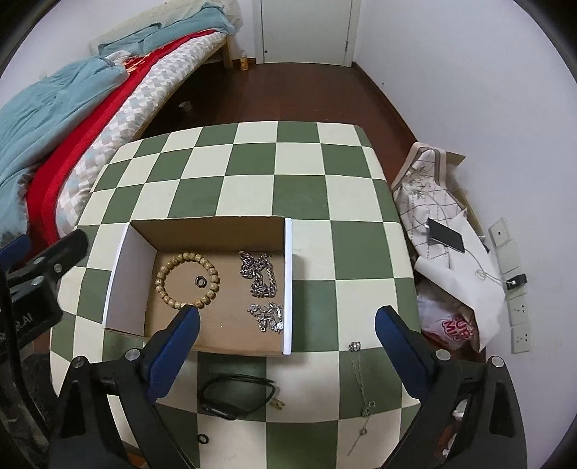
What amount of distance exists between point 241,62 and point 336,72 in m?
0.89

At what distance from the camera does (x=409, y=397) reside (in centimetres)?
18.5

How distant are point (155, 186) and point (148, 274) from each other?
0.16 m

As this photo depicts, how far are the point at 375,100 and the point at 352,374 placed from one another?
176.9 cm

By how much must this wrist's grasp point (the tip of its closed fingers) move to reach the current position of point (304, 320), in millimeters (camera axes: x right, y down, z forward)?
(18, 44, 101)

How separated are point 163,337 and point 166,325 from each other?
0.595 ft

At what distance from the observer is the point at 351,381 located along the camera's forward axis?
0.653ft

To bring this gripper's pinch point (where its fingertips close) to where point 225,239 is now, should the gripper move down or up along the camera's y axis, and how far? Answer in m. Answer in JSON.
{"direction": "up", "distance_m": 0.043}

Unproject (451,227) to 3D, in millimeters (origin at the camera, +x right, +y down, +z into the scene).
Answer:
(538, -59, 580)

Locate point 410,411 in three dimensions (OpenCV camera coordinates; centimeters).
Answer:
(14.5, 19.5, 17.6)

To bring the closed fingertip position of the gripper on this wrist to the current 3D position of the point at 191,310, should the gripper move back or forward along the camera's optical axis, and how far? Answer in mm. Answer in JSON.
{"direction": "back", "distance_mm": 33}

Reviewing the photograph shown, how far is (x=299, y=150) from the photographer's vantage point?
0.35m

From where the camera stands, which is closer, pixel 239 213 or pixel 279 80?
pixel 239 213

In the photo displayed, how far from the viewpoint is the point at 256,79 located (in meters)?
1.44

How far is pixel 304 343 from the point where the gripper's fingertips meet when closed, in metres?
0.11

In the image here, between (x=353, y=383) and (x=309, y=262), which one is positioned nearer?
(x=353, y=383)

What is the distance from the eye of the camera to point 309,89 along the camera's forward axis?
4.396 feet

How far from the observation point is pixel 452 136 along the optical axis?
0.68 metres

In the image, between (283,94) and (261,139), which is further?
(283,94)

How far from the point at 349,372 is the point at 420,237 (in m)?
0.54

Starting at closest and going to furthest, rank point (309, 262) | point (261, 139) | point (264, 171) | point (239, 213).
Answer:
point (309, 262), point (239, 213), point (264, 171), point (261, 139)

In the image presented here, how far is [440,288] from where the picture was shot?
1.670ft

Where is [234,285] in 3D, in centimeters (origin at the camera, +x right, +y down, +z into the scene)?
(-5.9, 4.5, 24.6)

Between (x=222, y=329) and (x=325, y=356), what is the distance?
0.12 metres

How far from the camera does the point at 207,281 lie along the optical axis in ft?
0.81

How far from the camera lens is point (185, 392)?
7.42 inches

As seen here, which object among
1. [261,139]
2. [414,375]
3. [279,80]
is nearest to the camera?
[414,375]
